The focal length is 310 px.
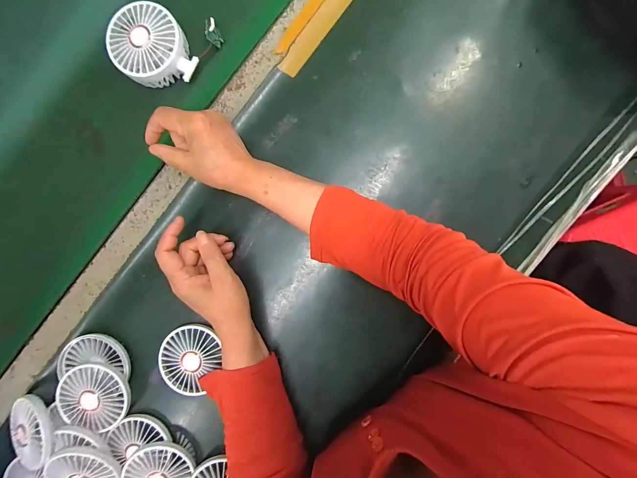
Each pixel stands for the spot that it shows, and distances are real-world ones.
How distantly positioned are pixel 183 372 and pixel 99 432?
0.436 ft

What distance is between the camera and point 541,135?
372 millimetres

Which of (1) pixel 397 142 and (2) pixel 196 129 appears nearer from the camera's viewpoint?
(2) pixel 196 129

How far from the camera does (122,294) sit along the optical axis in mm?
414

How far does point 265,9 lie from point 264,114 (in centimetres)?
14.7

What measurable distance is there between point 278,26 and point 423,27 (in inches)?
7.05

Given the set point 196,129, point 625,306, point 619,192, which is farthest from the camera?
point 619,192

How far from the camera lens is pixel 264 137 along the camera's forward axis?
0.394 m

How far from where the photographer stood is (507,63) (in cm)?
37.7

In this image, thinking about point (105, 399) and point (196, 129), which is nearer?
point (196, 129)

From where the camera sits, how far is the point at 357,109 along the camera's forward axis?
0.390 metres

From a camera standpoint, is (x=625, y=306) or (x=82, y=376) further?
(x=625, y=306)

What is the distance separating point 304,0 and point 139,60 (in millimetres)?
215

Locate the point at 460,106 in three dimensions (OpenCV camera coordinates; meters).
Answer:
(0.176, -0.165, 0.384)

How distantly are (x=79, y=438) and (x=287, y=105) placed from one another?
50.2 centimetres

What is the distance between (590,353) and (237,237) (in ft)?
1.171

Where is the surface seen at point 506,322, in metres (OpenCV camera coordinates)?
(0.133, 0.059, 0.219)

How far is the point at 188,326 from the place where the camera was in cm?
40.3

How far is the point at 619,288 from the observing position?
1.763 ft

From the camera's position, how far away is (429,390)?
30.3cm

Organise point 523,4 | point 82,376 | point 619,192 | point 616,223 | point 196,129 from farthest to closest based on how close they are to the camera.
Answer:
1. point 619,192
2. point 616,223
3. point 82,376
4. point 523,4
5. point 196,129

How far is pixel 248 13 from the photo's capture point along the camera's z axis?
406mm

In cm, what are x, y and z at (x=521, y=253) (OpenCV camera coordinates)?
(24.6, 1.8, 37.6)
